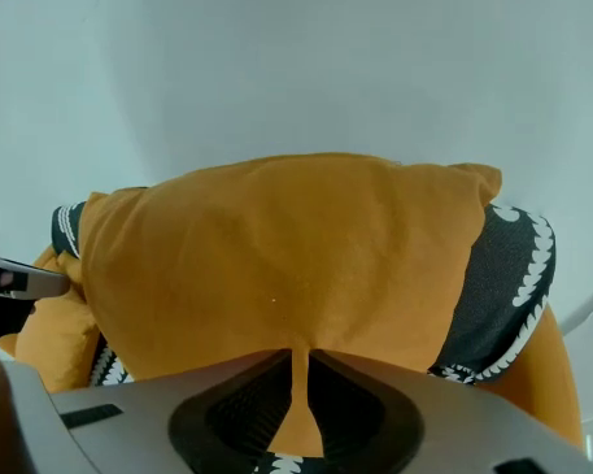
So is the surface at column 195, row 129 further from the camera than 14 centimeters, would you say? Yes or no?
yes

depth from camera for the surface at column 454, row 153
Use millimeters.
195 millimeters

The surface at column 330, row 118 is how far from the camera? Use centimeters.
21.5 centimeters

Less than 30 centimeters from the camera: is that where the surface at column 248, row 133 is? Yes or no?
yes

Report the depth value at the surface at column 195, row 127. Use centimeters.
25.7 centimeters

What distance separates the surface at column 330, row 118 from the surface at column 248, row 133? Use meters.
0.110 meters

